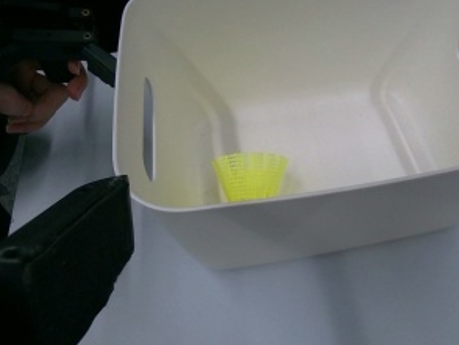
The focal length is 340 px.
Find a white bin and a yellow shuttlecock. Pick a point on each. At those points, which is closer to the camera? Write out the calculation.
White bin: at (359, 72), depth ≈ 35.0 cm
Yellow shuttlecock: at (250, 170), depth ≈ 28.5 cm
Depths: 28.5 < 35.0
Answer: yellow shuttlecock
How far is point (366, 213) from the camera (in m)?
0.194
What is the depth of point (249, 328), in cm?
26.0
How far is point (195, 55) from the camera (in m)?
0.299
